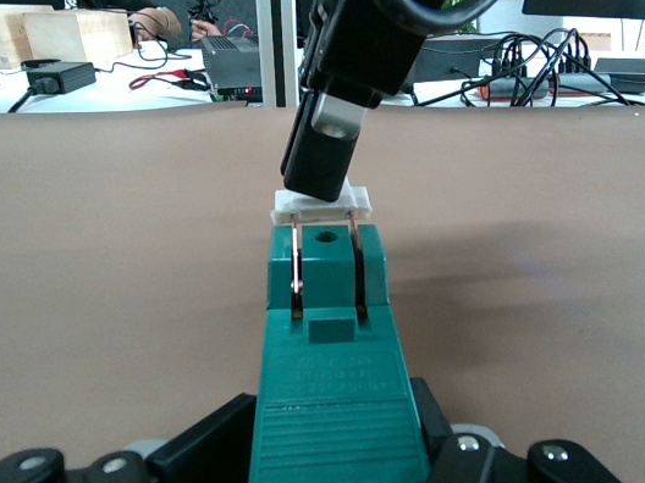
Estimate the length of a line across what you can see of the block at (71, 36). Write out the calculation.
True span ≈ 18.8 cm
Edges: (27, 36), (130, 36)
Span in the image = 130 − 27 = 103 px
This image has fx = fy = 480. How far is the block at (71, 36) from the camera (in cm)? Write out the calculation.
Depth = focal length × true span / span in the image = 480 × 18.8 / 103 = 87.6 cm
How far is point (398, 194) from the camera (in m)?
0.33
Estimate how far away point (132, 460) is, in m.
0.11
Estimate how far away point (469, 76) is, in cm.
80.9
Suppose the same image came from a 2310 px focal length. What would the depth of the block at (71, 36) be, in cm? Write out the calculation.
Depth = focal length × true span / span in the image = 2310 × 18.8 / 103 = 421.6 cm
